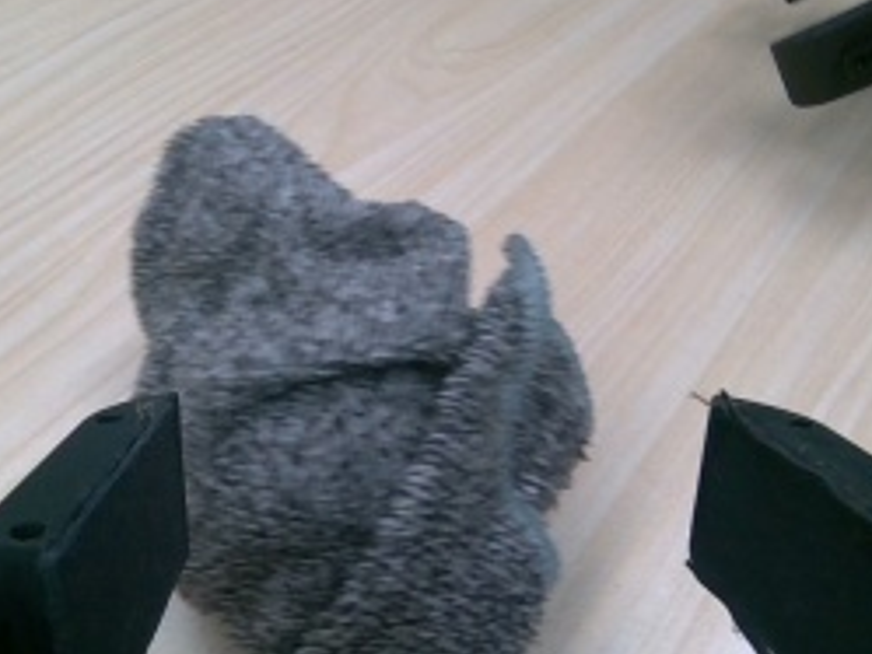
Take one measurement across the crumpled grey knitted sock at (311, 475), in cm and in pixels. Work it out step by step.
Physical size ≈ 9.0 cm
Endpoints: (238, 641), (431, 210)
Apparent size = √((431 − 238)² + (641 − 210)²) = 472 px
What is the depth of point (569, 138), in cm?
26.7
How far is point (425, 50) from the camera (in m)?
0.296
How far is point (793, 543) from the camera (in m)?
0.081
